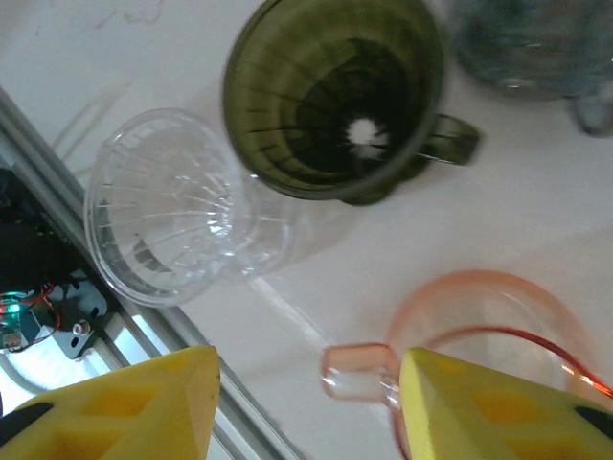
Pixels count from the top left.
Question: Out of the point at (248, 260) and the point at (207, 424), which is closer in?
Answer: The point at (207, 424), I think.

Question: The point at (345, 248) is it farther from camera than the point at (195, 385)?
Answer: Yes.

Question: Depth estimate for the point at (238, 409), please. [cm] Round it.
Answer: It's 27 centimeters away.

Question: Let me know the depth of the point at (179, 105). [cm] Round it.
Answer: Depth: 30 centimeters.

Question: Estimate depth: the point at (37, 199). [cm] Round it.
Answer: Looks like 36 centimeters.

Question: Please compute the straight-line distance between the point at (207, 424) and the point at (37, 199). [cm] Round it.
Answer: They're about 37 centimeters apart.

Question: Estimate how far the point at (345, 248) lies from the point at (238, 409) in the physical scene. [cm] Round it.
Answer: Around 14 centimeters, point to point.

